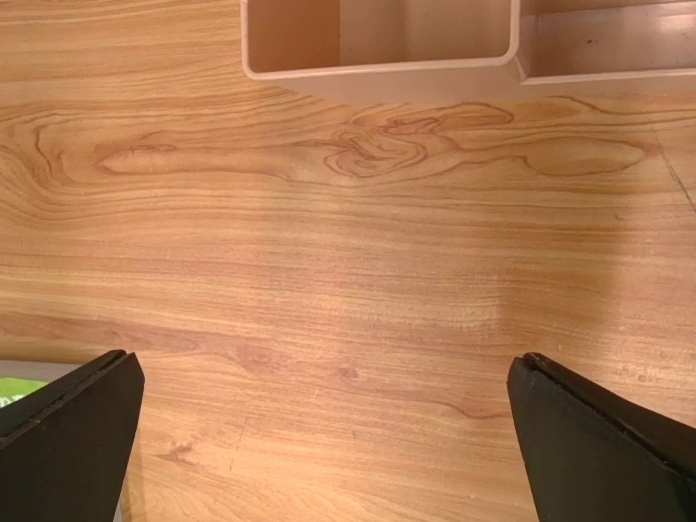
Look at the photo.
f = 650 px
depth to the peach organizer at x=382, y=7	27.6 cm
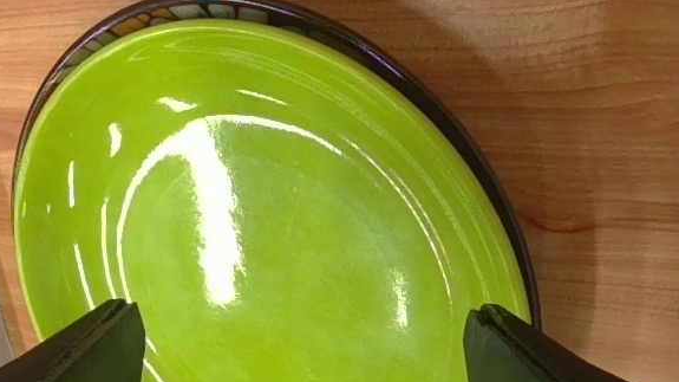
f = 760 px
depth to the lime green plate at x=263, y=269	20.4 cm
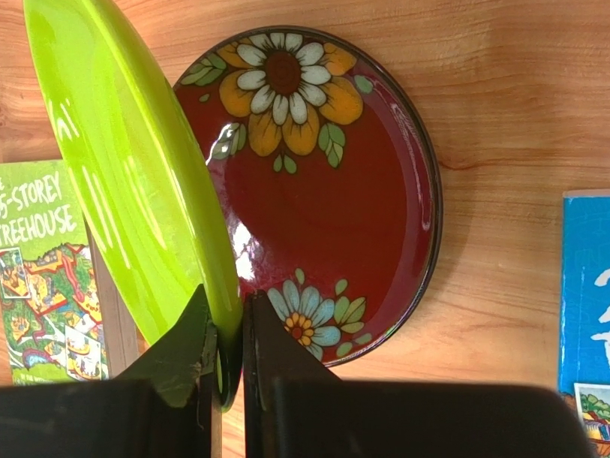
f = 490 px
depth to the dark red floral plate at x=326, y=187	22.0 cm
